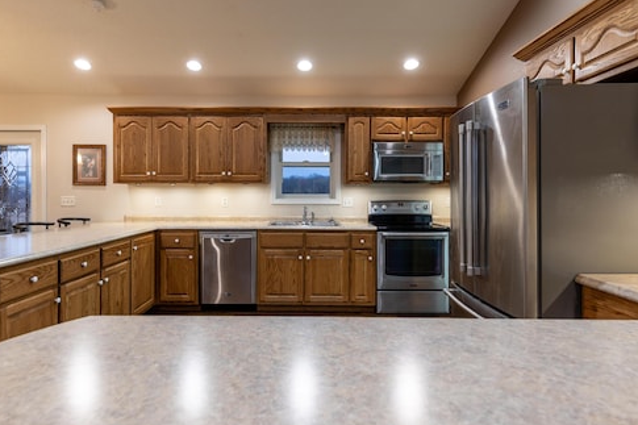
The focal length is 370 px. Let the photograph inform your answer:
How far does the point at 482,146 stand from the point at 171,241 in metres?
2.87

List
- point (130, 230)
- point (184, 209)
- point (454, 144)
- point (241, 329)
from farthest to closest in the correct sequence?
point (184, 209)
point (130, 230)
point (454, 144)
point (241, 329)

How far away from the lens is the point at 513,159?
177 centimetres

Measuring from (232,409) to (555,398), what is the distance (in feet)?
1.53

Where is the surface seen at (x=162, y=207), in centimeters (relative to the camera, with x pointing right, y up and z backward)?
(-181, 7, -420)

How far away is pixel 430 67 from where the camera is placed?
3825 millimetres

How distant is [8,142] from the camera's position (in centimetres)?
405

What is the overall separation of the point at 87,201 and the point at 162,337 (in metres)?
4.12

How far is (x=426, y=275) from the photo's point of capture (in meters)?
3.69

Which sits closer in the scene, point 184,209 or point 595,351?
point 595,351

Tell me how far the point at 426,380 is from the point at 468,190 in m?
1.66

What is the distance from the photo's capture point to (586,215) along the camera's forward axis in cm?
170

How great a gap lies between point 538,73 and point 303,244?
7.59ft

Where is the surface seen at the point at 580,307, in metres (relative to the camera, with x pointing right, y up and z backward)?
(1.15, -0.41, -1.71)

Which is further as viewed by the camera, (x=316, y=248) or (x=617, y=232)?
(x=316, y=248)

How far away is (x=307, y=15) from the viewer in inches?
123

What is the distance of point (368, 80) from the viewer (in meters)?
3.99

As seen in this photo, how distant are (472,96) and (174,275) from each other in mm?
3516

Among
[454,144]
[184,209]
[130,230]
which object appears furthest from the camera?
[184,209]

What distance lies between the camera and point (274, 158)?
4.25 meters

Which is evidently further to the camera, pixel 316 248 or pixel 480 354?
pixel 316 248

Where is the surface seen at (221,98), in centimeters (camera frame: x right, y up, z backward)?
(-111, 130, -411)

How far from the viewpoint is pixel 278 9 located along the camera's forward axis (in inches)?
121
